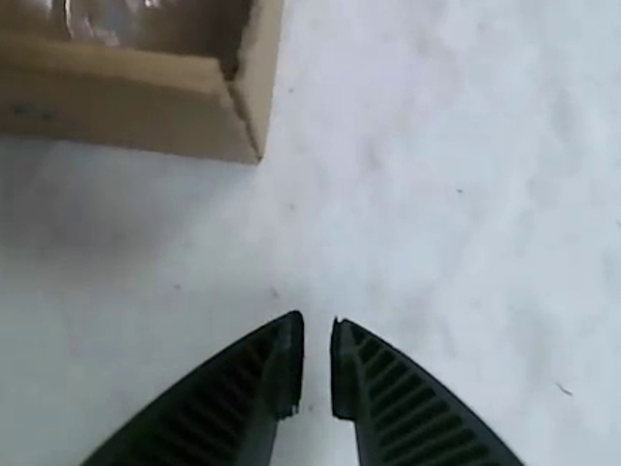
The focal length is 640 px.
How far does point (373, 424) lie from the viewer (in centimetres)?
10.5

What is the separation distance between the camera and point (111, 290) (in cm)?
16.3

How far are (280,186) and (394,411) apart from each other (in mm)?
78

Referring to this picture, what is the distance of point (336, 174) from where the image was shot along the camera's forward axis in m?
0.169

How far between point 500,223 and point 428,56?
4.9cm

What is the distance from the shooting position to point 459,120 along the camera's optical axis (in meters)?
0.172

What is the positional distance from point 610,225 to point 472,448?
0.319 ft

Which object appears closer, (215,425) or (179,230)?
(215,425)

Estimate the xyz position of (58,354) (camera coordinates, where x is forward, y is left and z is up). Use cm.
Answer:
(16.1, 6.2, -3.0)

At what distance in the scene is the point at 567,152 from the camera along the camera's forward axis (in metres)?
0.171

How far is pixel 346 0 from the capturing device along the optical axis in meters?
0.175

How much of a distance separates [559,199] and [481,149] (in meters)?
0.025

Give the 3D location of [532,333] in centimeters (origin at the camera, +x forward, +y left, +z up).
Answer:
(16.3, -5.8, -2.6)

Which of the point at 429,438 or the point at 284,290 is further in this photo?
the point at 284,290

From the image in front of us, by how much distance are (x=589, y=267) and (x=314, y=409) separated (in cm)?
8.1

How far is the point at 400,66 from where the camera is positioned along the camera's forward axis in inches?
6.83

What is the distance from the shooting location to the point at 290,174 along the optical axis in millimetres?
168

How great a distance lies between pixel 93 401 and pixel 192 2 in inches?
3.86

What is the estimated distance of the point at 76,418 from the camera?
0.519 ft

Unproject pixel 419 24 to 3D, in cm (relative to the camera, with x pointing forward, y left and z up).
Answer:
(17.5, -3.0, 5.6)
